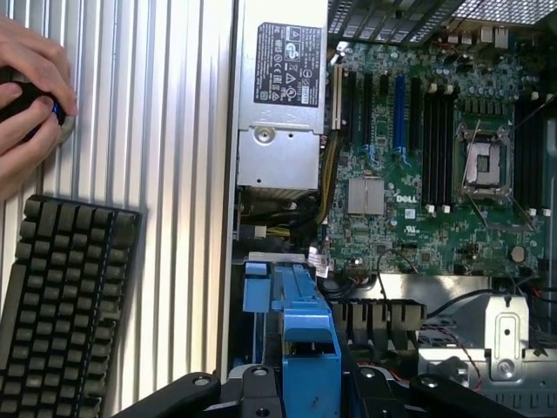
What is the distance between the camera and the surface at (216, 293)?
Approx. 421 mm

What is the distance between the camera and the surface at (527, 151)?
Approx. 432 mm

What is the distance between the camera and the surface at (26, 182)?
Approx. 400 mm

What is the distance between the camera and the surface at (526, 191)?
Approx. 429 mm

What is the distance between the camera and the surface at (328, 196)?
Approx. 333 mm

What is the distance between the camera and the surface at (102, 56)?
Approx. 415 mm

